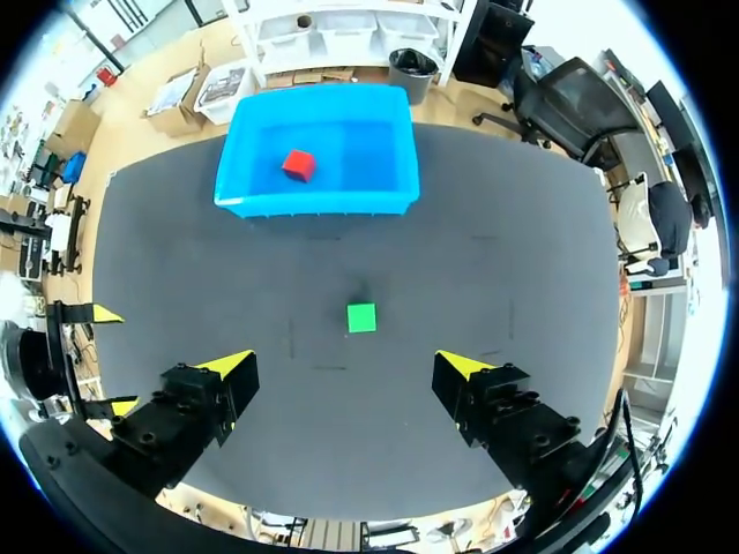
Operator: From the camera's point of view, is the blue plastic box seen at (355, 127) or the green cube seen at (360, 314) farther away?
Robot: The blue plastic box
Operator: From this photo, how wide is the green cube seen at (360, 314) in metres?
Robot: 0.030 metres
Operator: i need the depth for the red cube seen at (298, 166)
[metres]
Robot: 0.273 metres
